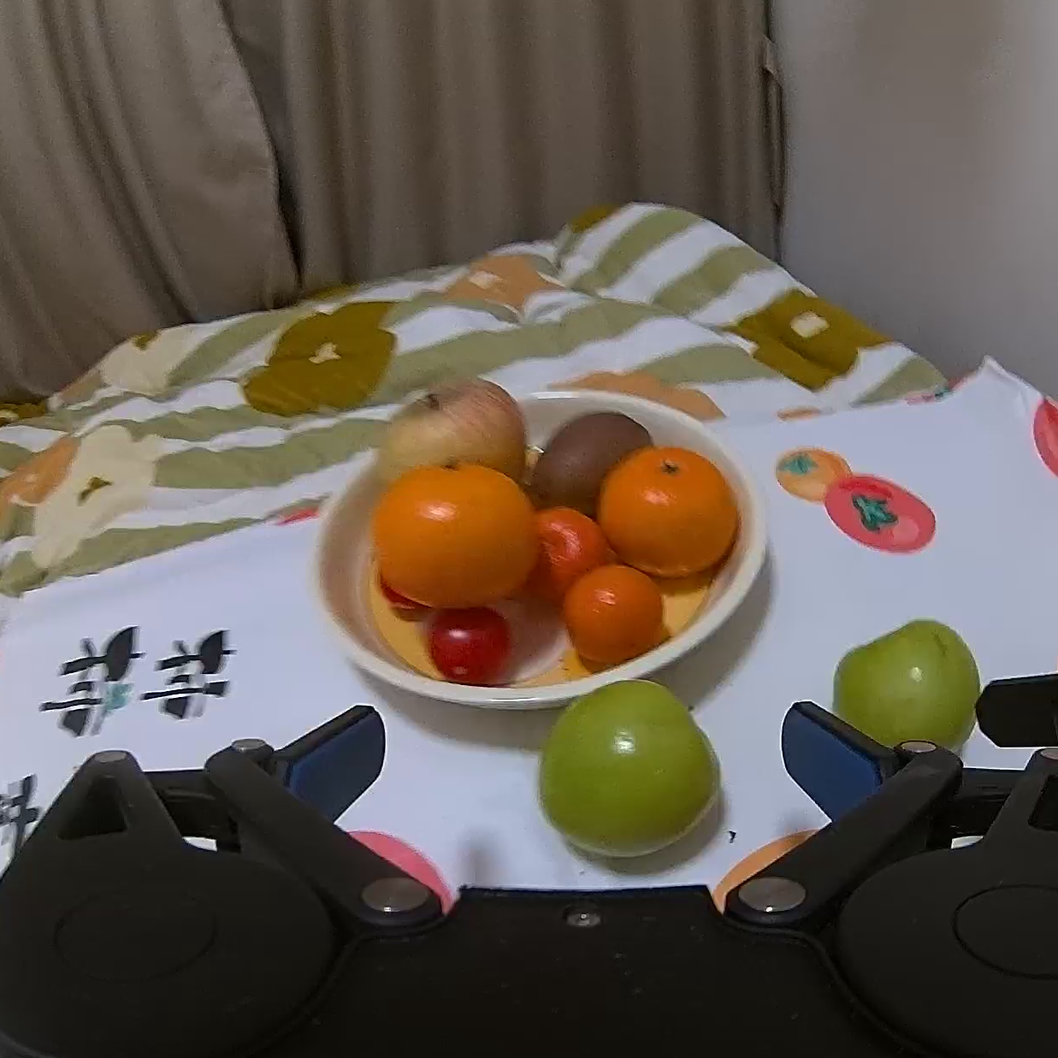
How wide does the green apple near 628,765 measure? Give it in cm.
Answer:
5.1 cm
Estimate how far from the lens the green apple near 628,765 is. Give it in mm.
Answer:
169 mm
